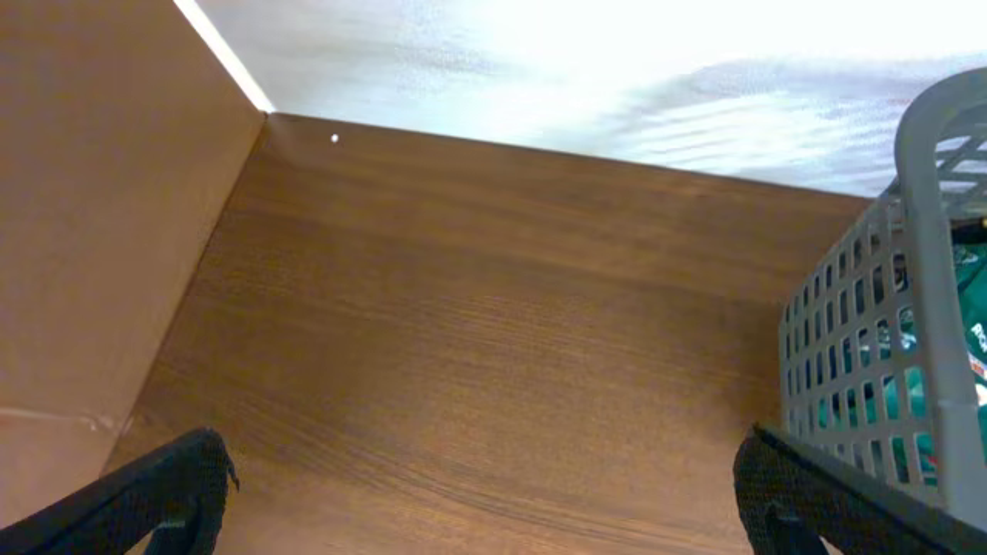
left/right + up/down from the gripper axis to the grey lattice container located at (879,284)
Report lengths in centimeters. It's 24.5 cm right and 7.0 cm down.
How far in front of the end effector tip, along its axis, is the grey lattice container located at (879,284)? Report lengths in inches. Around 8.4 in to go.
